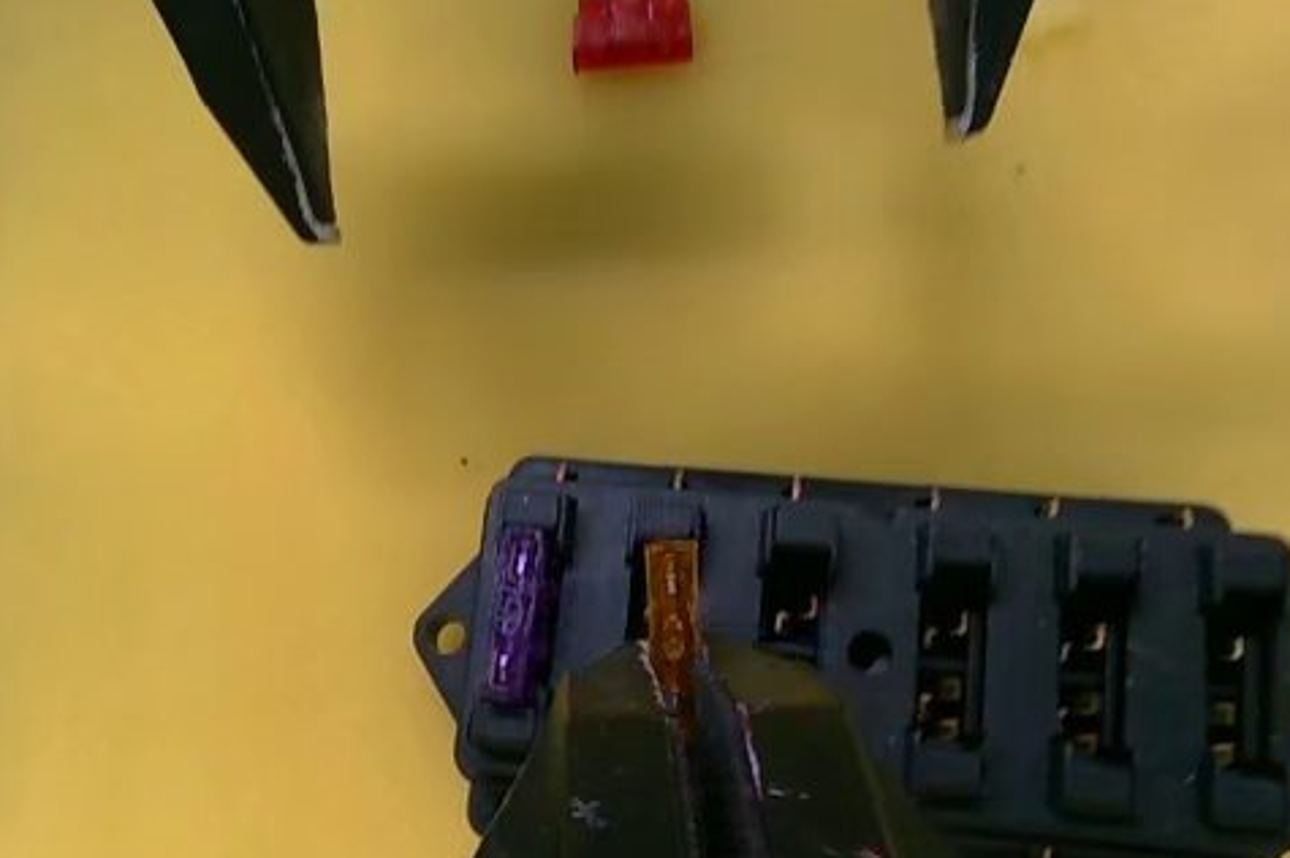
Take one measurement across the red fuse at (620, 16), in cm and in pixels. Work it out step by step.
True size ≈ 1.7 cm
Edge pixels: (577, 16), (691, 16)
Apparent size = 691 − 577 = 114 px
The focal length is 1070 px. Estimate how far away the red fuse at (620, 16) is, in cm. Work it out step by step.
Distance from the camera = focal length × true size / apparent size = 1070 × 1.7 / 114 = 16.0 cm
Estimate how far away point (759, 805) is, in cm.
6.9
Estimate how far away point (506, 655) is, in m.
0.12
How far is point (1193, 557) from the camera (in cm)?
11.4
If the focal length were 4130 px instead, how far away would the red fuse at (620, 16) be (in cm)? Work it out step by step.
Distance from the camera = focal length × true size / apparent size = 4130 × 1.7 / 114 = 61.6 cm
